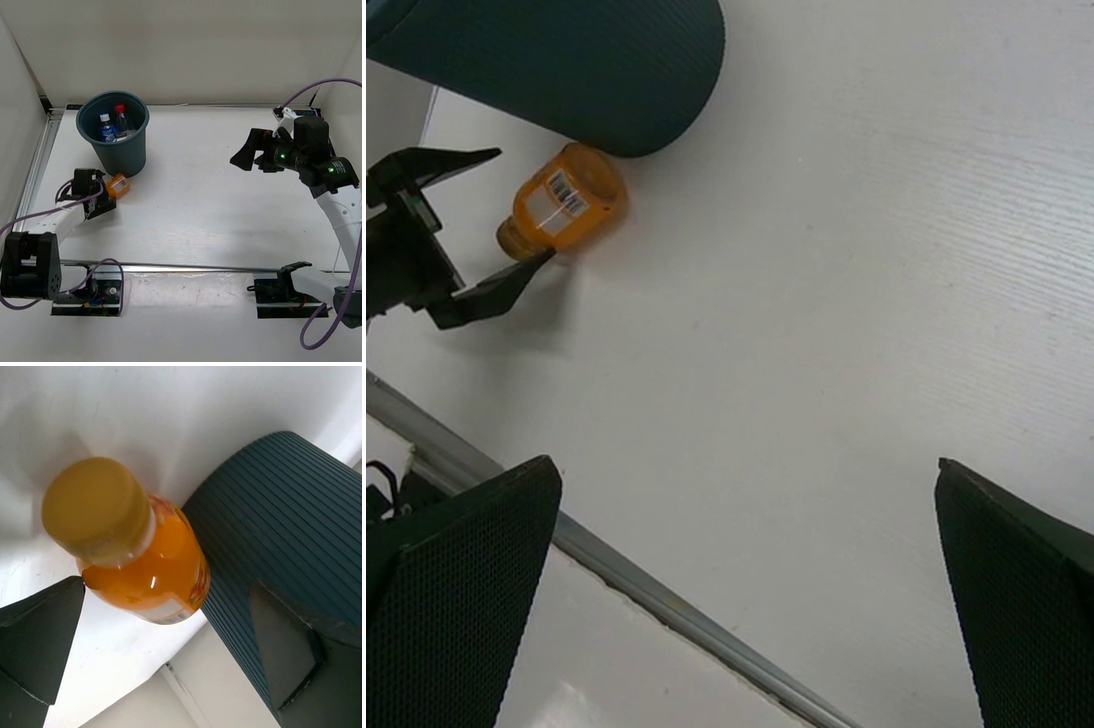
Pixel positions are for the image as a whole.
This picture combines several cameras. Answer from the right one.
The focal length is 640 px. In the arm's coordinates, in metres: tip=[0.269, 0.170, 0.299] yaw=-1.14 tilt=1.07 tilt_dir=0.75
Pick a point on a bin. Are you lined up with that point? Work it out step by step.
Bin: pixel (546, 57)
Where the gripper would land, going straight down: (987, 464)
Gap right in the image ≈ -0.232 m
Gap up in the image ≈ 0.254 m
Image right, in the arm's axes = (cos(yaw), sin(yaw)) = (cos(-1.14), sin(-1.14)) = (0.418, -0.909)
Image up, in the arm's axes = (-sin(yaw), cos(yaw)) = (0.909, 0.418)
Move = gap right × image right + gap up × image up = -0.232 × (0.418, -0.909) + 0.254 × (0.909, 0.418) = (0.134, 0.317) m
Target = tip + move = (0.269, 0.170) + (0.134, 0.317) = (0.403, 0.487) m
Length of the move = √(0.134² + 0.317²) = 0.344 m
Lined up (within 0.02 m)? 0.344 ≥ 0.02, so no
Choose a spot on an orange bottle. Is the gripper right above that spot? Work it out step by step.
Orange bottle: pixel (569, 198)
Where the gripper would land, going straight down: (987, 464)
Gap right in the image ≈ -0.312 m
Gap up in the image ≈ 0.213 m
Image right, in the arm's axes = (cos(yaw), sin(yaw)) = (cos(-1.14), sin(-1.14)) = (0.418, -0.909)
Image up, in the arm's axes = (-sin(yaw), cos(yaw)) = (0.909, 0.418)
Move = gap right × image right + gap up × image up = -0.312 × (0.418, -0.909) + 0.213 × (0.909, 0.418) = (0.063, 0.373) m
Target = tip + move = (0.269, 0.170) + (0.063, 0.373) = (0.332, 0.543) m
Length of the move = √(0.063² + 0.373²) = 0.378 m
Lined up (within 0.02 m)? 0.378 ≥ 0.02, so no
